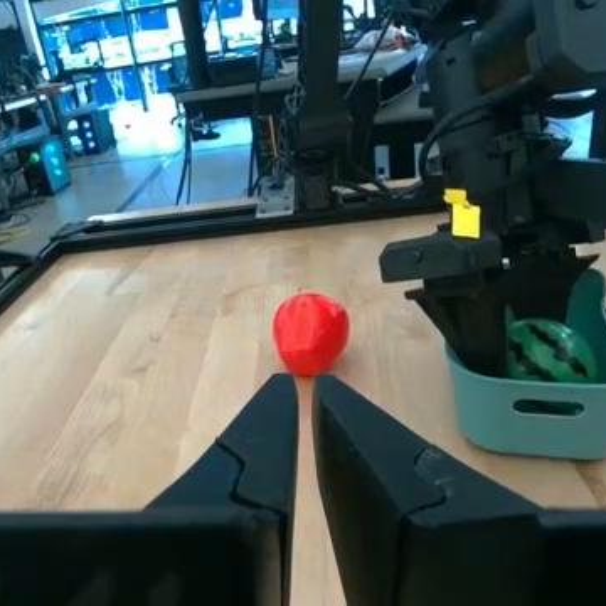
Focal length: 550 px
Q1. A person stands across from the camera looking straight at it. To that person, is the ball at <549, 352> on the right or left side of the red fruit at <310, 327>?
A1. left

Q2. To have a horizontal scan of the image reach the ball before the red fruit at <310, 327>, should it begin at the left or right edge?
A2. right

